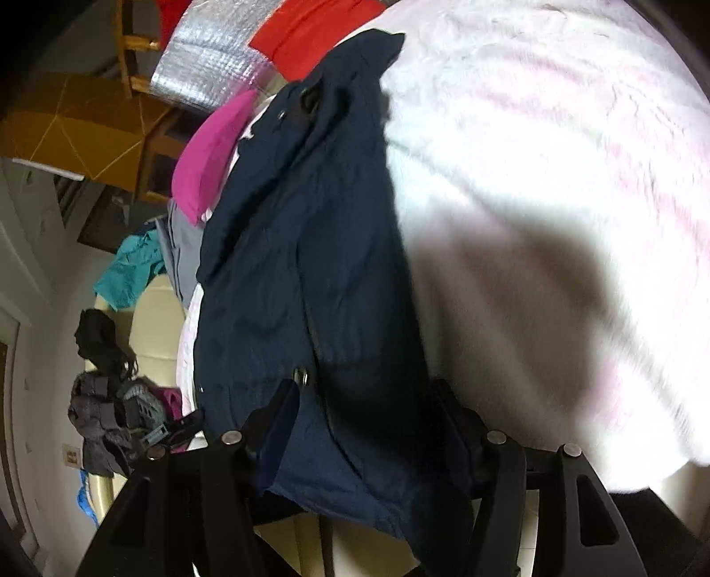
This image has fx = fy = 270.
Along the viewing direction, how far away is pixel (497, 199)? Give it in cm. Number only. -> 9.1
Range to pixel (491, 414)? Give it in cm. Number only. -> 9.2
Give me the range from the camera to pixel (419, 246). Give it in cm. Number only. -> 11.7
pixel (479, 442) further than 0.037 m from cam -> Yes
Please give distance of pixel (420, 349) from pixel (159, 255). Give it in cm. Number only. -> 101.2
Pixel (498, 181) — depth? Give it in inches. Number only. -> 3.6
